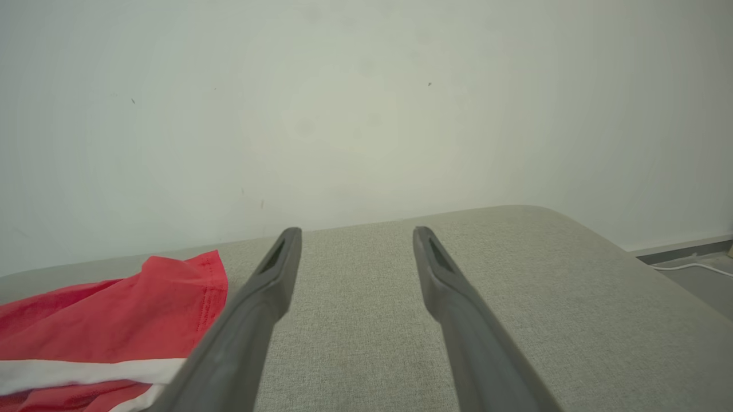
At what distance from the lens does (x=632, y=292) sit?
10.56 inches

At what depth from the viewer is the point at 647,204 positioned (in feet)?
2.221

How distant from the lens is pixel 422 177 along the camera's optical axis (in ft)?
1.967

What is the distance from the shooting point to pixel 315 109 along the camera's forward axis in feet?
1.744

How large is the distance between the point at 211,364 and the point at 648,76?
33.26 inches

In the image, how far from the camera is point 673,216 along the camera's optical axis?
701mm

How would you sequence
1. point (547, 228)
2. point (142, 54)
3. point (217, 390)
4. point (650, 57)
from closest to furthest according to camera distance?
1. point (217, 390)
2. point (547, 228)
3. point (142, 54)
4. point (650, 57)

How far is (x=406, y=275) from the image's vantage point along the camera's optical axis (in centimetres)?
31.4

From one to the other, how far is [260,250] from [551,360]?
365 mm

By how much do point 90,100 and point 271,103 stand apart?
1.102 ft

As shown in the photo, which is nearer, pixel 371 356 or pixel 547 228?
pixel 371 356

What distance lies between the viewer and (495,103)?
0.549m

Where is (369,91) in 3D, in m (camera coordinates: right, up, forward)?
(0.008, 0.212, 0.526)

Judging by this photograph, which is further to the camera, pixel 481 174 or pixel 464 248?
pixel 481 174

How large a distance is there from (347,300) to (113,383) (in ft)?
0.634

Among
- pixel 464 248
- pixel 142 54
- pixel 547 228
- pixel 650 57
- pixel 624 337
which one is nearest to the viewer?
pixel 624 337

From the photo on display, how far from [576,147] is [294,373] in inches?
27.12

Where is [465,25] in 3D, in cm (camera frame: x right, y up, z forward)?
(18.0, 32.0, 49.5)

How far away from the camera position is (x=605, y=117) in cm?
57.8

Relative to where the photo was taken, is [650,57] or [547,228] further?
[650,57]

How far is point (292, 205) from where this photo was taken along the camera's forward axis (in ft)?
1.986

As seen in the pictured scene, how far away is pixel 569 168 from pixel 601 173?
0.282ft

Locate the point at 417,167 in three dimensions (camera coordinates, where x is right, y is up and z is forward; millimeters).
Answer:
(110, 78, 590)
